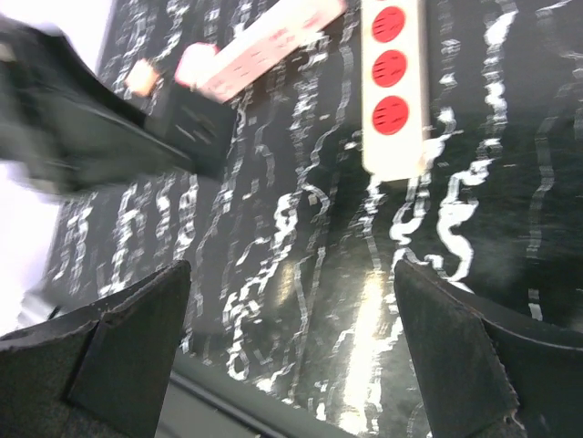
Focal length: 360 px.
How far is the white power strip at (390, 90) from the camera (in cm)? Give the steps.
True size ≈ 5.6 cm
Edge pixels: (363, 90), (427, 90)
Size in pixels = 427 − 363 = 64 px
Depth = focal length × true size / size in pixels = 360 × 5.6 / 64 = 31.5 cm
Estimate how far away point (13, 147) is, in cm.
19.6
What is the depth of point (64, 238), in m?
0.66
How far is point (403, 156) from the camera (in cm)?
29.1
